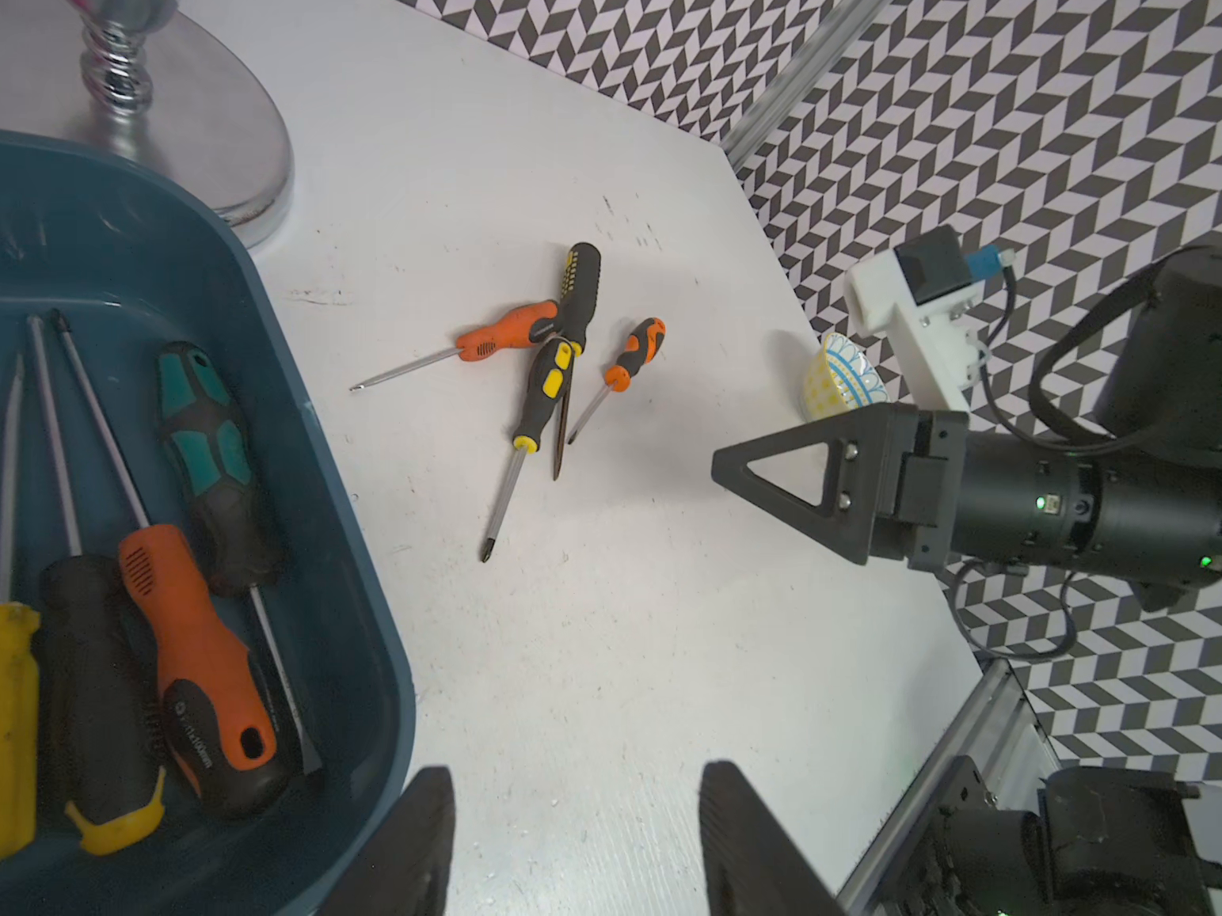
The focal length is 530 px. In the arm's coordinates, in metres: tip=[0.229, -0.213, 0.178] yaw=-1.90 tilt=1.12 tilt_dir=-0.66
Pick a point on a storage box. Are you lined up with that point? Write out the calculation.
Storage box: at (322, 475)
Going straight down, the gripper lands at: (350, 794)
Gap right in the picture: about -0.037 m
Gap up in the picture: about 0.090 m
Picture right, in the arm's axes = (cos(yaw), sin(yaw)) = (cos(-1.90), sin(-1.90)) = (-0.323, -0.946)
Picture up, in the arm's axes = (-sin(yaw), cos(yaw)) = (0.946, -0.323)
Move = gap right * picture right + gap up * picture up = -0.037 * (-0.323, -0.946) + 0.090 * (0.946, -0.323) = (0.097, 0.006) m
Goal = tip + move = (0.229, -0.213) + (0.097, 0.006) = (0.326, -0.207) m
Distance to move = sqrt(0.097^2 + 0.006^2) = 0.097 m
Lined up (within 0.02 m)? 0.097 >= 0.02, so no
